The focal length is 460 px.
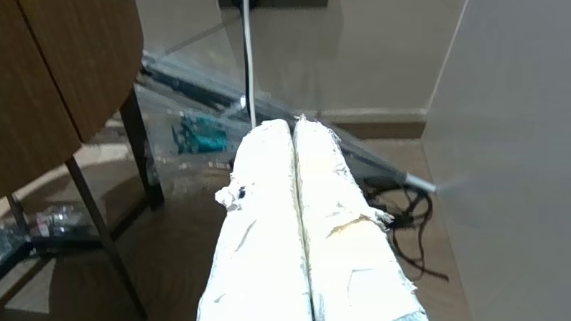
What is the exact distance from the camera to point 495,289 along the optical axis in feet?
2.167

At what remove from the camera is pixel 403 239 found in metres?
0.835

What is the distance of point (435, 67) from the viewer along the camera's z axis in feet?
2.787

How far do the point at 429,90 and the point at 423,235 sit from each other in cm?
27.1

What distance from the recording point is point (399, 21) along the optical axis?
2.518ft

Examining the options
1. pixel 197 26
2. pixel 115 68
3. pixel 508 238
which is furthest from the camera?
pixel 197 26

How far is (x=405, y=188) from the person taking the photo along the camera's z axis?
0.905 m

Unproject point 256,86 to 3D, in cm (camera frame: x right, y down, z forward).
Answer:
(-5.6, -13.8, 86.8)

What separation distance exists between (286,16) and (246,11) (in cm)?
7.1

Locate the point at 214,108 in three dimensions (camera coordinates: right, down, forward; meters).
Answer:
(-0.130, -0.094, 0.825)

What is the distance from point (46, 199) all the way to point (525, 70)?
83.8 cm

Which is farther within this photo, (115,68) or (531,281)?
(531,281)

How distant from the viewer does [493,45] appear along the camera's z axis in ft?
2.176

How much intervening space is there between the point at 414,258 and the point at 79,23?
66.0cm

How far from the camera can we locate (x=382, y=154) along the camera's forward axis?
955 millimetres

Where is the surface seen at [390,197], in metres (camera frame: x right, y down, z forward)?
(0.195, 0.070, 0.892)

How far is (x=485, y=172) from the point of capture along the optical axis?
0.692 metres

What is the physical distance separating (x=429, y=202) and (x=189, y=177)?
0.467 m

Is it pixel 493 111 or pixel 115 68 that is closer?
pixel 115 68

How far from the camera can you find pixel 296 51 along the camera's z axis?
80.9cm

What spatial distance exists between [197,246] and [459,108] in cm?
50.7

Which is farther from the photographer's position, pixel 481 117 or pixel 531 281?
pixel 481 117

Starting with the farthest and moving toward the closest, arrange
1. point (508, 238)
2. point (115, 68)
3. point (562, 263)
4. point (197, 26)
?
point (197, 26) > point (508, 238) > point (562, 263) > point (115, 68)
